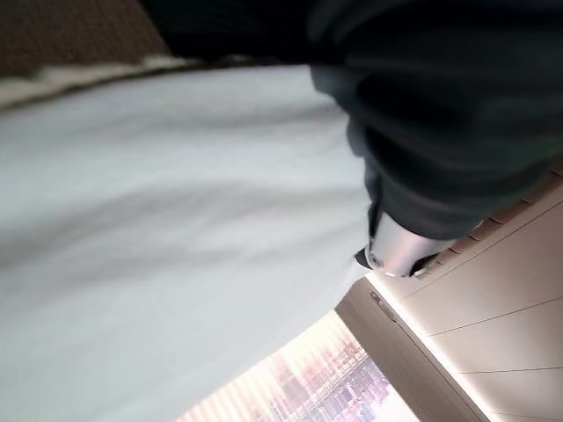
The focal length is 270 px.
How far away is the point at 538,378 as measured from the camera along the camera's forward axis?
1120 millimetres

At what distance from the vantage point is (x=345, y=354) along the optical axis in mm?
1651

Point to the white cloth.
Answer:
(176, 220)

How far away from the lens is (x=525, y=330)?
42.88 inches
